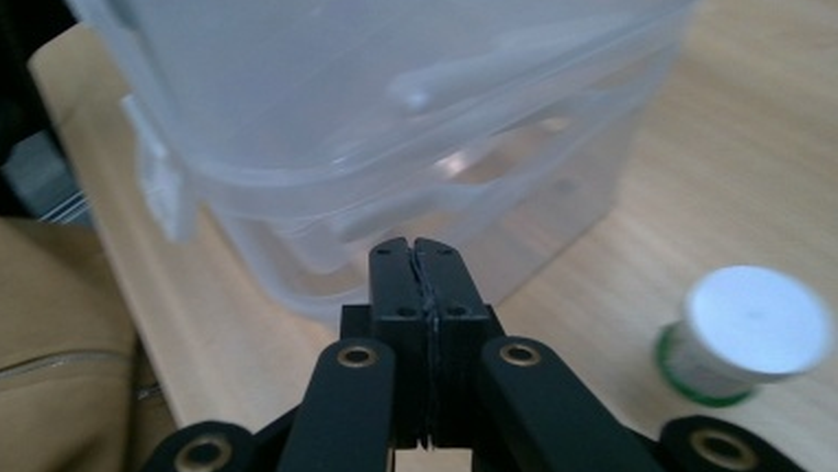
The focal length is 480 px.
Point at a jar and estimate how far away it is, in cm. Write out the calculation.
Position in the image: (746, 332)
Endpoints: (718, 268), (761, 384)
Size in the image = √((761 - 718)² + (384 - 268)²) = 124 px
Physical size ≈ 4.1 cm
Depth = focal length × physical size / size in the image = 480 × 4.1 / 124 = 15.9 cm
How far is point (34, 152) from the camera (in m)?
1.559
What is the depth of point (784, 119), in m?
0.256
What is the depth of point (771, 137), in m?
0.253
